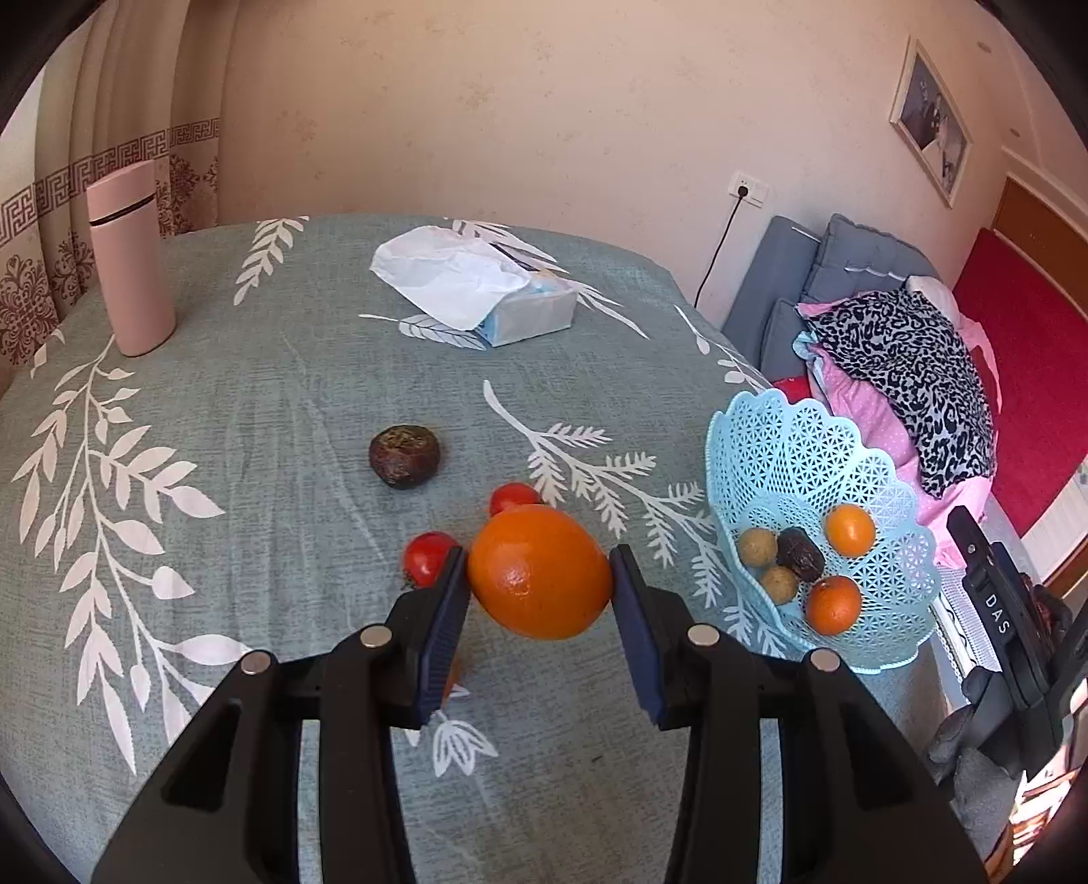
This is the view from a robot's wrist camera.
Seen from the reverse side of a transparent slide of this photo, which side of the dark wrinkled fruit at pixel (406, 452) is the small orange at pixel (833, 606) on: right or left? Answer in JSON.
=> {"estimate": "left"}
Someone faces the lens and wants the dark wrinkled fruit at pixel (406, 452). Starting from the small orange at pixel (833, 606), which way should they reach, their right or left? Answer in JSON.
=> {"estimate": "right"}
